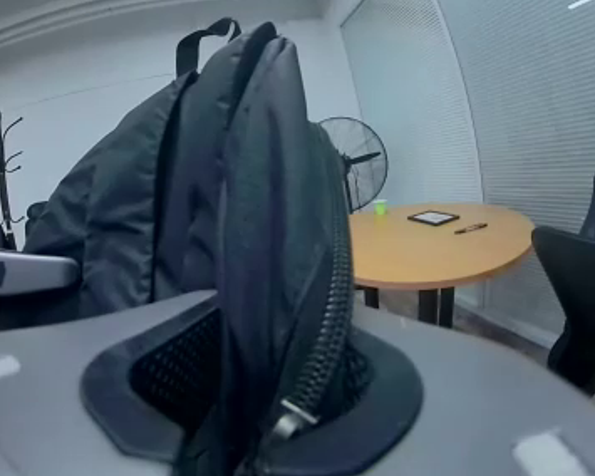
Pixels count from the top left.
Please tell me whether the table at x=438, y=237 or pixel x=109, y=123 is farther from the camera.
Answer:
Pixel x=109, y=123, I'd say.
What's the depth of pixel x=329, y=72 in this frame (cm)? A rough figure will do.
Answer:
214 centimetres.
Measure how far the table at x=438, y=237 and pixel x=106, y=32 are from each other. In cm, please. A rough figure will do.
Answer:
303 centimetres or so.
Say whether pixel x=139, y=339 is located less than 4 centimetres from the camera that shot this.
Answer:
no
